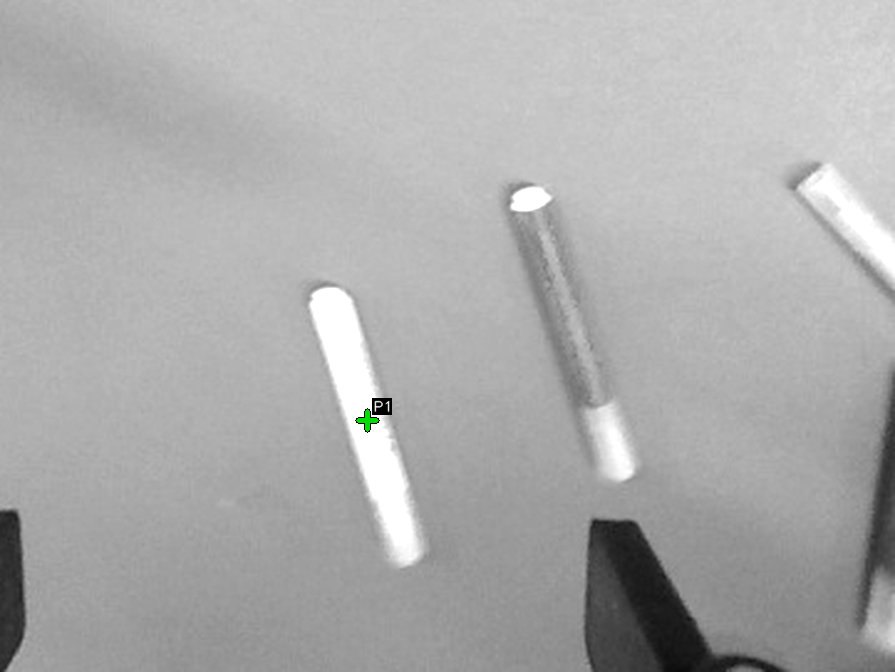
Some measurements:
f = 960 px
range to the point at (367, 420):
16.4 in
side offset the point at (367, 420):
0.4 in right
